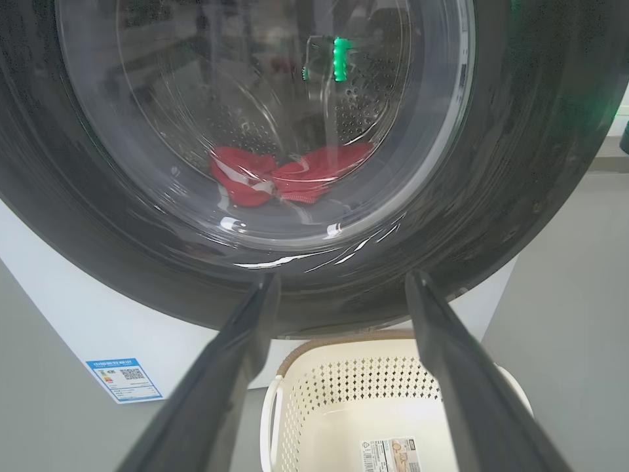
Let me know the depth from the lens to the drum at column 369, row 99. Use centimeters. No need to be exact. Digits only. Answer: 32
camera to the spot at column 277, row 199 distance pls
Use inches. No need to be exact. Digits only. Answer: 15
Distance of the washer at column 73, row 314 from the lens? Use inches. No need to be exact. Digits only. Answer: 15
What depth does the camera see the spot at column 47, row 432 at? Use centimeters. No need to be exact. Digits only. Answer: 51
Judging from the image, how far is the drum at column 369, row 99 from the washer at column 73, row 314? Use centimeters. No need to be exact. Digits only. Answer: 41
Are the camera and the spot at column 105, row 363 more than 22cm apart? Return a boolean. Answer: True
